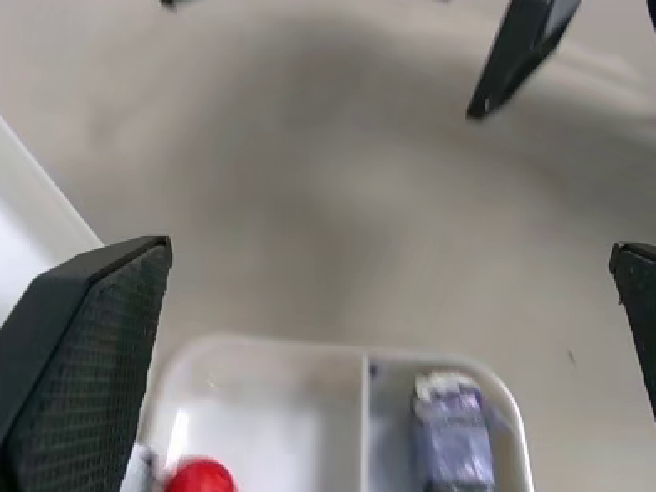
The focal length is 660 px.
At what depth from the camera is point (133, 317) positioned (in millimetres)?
88

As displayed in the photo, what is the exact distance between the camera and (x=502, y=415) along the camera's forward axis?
18.6 cm

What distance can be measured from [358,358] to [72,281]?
0.137 meters

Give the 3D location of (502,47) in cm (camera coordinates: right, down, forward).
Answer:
(4.6, -5.3, 17.1)

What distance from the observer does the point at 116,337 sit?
0.266ft

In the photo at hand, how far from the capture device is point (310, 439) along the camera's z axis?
19.1 cm

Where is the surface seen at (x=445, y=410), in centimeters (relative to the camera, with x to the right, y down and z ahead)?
(3.2, 4.4, 17.9)

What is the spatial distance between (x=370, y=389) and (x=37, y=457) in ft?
0.484

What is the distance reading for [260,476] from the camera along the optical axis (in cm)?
18.4

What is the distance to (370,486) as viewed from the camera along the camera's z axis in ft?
0.608

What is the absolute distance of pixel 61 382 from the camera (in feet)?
0.216

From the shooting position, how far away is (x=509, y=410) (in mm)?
186

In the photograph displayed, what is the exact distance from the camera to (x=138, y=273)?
0.090 meters

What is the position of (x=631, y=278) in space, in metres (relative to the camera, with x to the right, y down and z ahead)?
(0.045, 0.005, 0.097)

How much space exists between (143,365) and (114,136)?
0.597 ft
